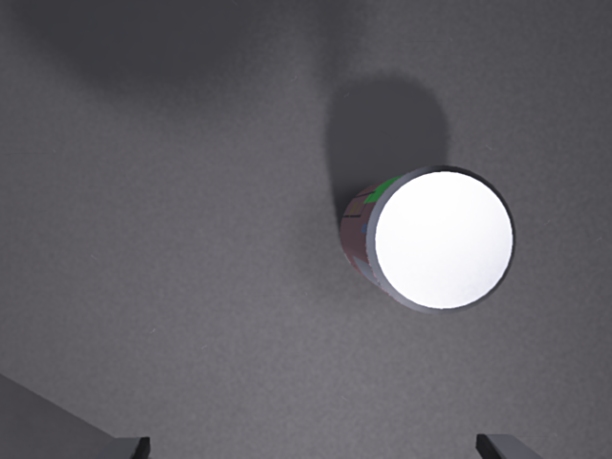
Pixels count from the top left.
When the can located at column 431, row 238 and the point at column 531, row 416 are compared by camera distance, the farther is the point at column 531, row 416.
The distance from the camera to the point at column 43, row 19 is 31.3 cm.
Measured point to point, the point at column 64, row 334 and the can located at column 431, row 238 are 27.0 cm apart.
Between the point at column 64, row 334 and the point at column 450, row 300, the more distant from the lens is the point at column 64, row 334.
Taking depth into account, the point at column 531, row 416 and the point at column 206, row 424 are 24.1 cm apart.
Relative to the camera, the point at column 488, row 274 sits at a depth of 22.2 cm.
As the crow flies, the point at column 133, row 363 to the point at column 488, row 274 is 25.1 cm.
